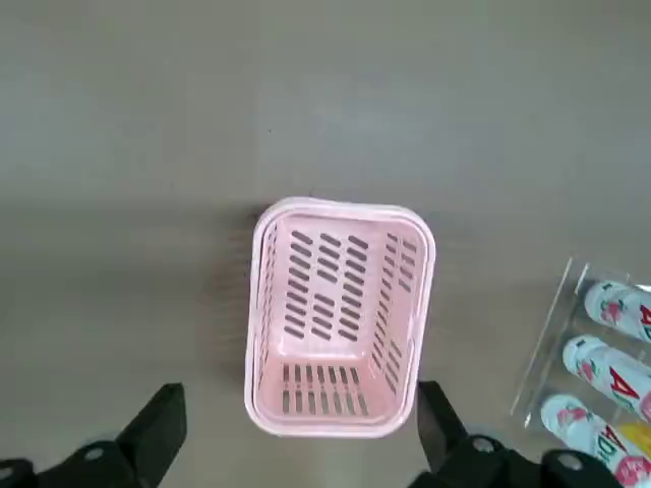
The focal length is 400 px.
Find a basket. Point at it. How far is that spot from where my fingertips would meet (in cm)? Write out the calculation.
Where the fingertips would meet: at (305, 383), depth ≈ 15.6 cm
Basket: at (336, 316), depth ≈ 59.8 cm
Ahead = object depth − fingertip depth = 59.8 − 15.6 = 44.2 cm
Right of the fingertips ≈ 2.3 cm
Down from the fingertips ≈ 5.3 cm
Straight-line distance = √(ahead² + right² + down²) = √(44.2² + 2.3² + 5.3²) = 44.6 cm
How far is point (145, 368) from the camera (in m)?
0.584
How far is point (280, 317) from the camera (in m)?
0.589
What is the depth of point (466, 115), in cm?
56.1
